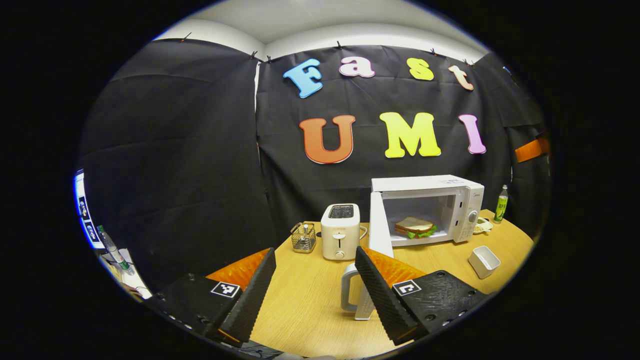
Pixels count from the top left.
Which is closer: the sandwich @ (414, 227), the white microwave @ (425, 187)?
The white microwave
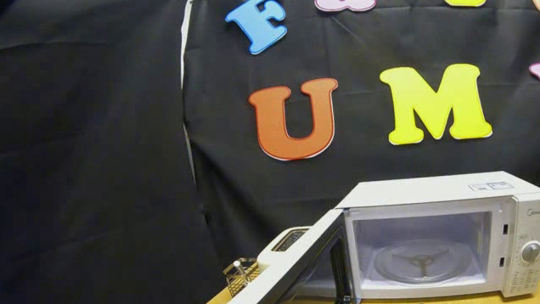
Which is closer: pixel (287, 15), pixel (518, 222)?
Pixel (518, 222)
